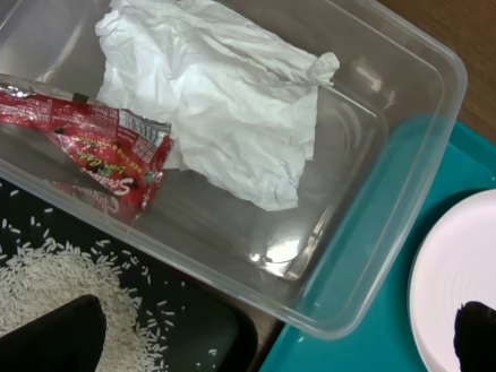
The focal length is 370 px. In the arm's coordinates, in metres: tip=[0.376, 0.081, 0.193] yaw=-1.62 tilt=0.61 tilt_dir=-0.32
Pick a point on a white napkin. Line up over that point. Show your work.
White napkin: at (206, 74)
Where the gripper would land: (233, 262)
Gap right in the picture ≈ -0.025 m
Gap up in the picture ≈ 0.139 m
Picture right, in the arm's axes = (cos(yaw), sin(yaw)) = (cos(-1.62), sin(-1.62)) = (-0.049, -0.999)
Picture up, in the arm's axes = (-sin(yaw), cos(yaw)) = (0.999, -0.049)
Move = gap right × picture right + gap up × picture up = -0.025 × (-0.049, -0.999) + 0.139 × (0.999, -0.049) = (0.140, 0.018) m
Goal = tip + move = (0.376, 0.081) + (0.140, 0.018) = (0.516, 0.099) m
Length of the move = √(0.140² + 0.018²) = 0.141 m
Lined up to begin with (within 0.02 m)? 0.141 ≥ 0.02, so no
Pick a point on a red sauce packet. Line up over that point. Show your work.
Red sauce packet: at (116, 144)
Where the gripper would land: (233, 262)
Gap right in the picture ≈ -0.086 m
Gap up in the picture ≈ 0.085 m
Picture right, in the arm's axes = (cos(yaw), sin(yaw)) = (cos(-1.62), sin(-1.62)) = (-0.049, -0.999)
Picture up, in the arm's axes = (-sin(yaw), cos(yaw)) = (0.999, -0.049)
Move = gap right × picture right + gap up × picture up = -0.086 × (-0.049, -0.999) + 0.085 × (0.999, -0.049) = (0.089, 0.082) m
Goal = tip + move = (0.376, 0.081) + (0.089, 0.082) = (0.465, 0.163) m
Length of the move = √(0.089² + 0.082²) = 0.121 m
Lined up to begin with (within 0.02 m)? 0.121 ≥ 0.02, so no
